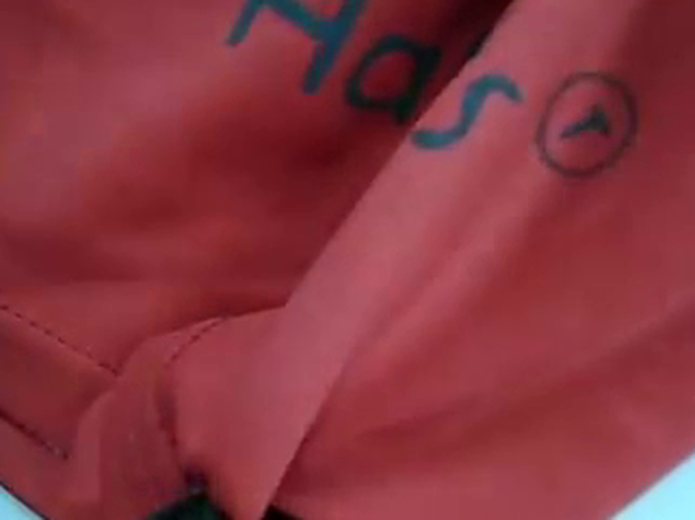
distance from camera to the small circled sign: 13.7 cm
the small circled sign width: 1.3 cm
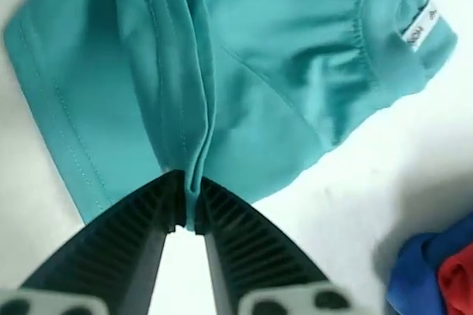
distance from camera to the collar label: 20.3 cm
